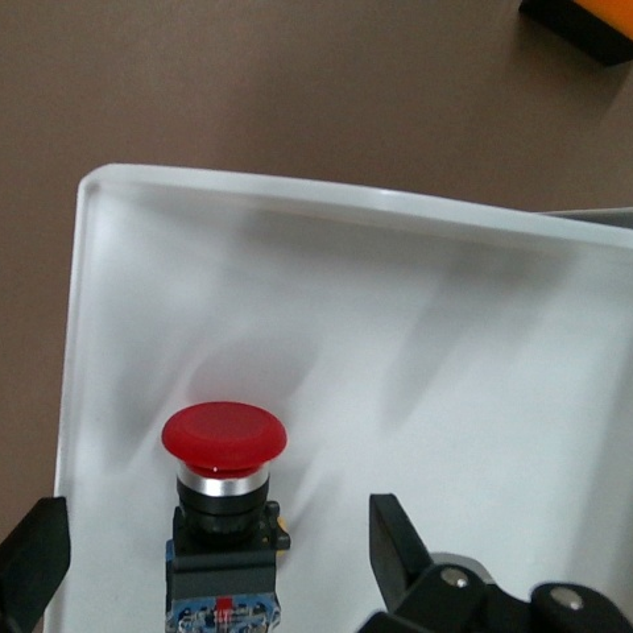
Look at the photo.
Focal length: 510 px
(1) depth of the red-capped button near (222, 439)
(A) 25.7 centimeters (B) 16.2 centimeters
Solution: B
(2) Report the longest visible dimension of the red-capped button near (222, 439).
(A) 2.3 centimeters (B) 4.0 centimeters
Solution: B
